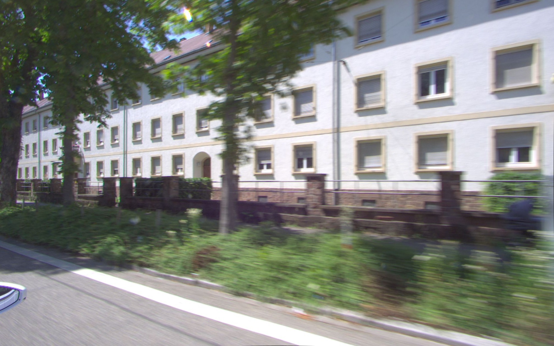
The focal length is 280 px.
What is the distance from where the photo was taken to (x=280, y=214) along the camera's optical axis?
926cm

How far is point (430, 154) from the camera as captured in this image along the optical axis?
12.4 metres

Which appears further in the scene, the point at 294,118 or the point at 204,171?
the point at 204,171

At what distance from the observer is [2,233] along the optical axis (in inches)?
345

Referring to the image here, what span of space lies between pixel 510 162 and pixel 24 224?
1690cm

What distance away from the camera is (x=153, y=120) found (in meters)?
23.5

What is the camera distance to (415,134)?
12.6 m

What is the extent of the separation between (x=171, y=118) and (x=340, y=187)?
572 inches

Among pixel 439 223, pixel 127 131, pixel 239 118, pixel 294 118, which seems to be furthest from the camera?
pixel 127 131

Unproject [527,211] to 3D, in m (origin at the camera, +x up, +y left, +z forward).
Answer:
(-0.54, -4.25, 4.82)

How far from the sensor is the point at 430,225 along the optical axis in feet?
22.6

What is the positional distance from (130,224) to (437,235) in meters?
7.16

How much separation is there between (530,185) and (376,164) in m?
7.39

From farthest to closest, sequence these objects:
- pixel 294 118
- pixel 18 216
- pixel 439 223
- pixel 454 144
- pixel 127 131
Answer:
pixel 127 131 > pixel 294 118 > pixel 454 144 > pixel 18 216 > pixel 439 223

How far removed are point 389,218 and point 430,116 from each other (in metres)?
7.11

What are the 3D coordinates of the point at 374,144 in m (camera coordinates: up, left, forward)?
(1.58, -4.73, 13.77)

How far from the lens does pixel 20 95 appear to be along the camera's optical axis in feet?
38.7

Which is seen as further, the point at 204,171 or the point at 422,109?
the point at 204,171

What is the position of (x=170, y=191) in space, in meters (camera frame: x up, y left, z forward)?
(-0.58, 4.73, 12.58)

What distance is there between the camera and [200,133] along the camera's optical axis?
66.4ft

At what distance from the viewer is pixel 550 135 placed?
10226mm

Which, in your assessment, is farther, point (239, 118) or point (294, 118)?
point (294, 118)

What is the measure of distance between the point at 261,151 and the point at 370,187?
6.98 meters
